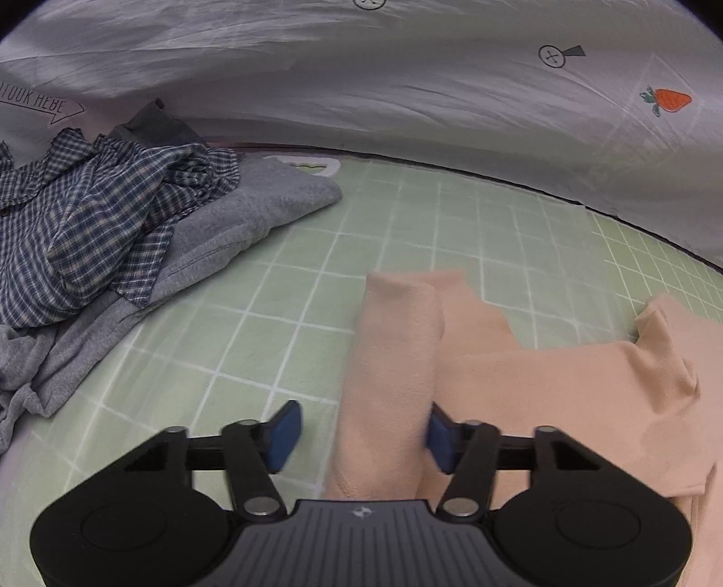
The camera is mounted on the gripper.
Looking through the camera, the spot at (107, 199) is about 7.3 inches away.
The depth at the blue checked shirt seen at (99, 225) is 7.0 inches.
Taking the spot at (219, 355) as the reference, the spot at (566, 236) is farther away by 3.3 inches.
Seen from the camera, the pale printed sheet seen at (406, 90) lies at a depth of 10.6 inches.
